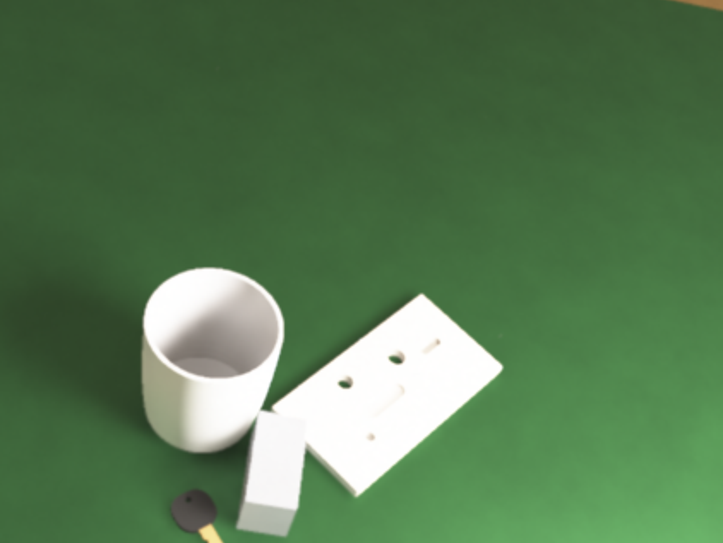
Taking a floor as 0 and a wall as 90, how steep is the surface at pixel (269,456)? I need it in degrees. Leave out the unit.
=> 0
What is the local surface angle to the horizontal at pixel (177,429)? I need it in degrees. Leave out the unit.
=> 86
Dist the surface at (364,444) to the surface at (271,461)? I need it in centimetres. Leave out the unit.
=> 8
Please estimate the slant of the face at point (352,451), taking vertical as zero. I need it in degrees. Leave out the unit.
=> 90
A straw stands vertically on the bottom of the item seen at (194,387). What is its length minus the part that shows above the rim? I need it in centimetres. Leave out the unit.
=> 9
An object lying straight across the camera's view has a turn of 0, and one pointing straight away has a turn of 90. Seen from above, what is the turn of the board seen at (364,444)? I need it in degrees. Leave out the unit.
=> 46
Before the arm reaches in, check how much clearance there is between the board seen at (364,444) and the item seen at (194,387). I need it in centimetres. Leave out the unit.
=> 1
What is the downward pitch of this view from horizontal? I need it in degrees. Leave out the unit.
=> 50
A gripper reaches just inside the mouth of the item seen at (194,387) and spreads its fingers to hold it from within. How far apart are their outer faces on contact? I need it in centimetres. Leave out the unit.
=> 8
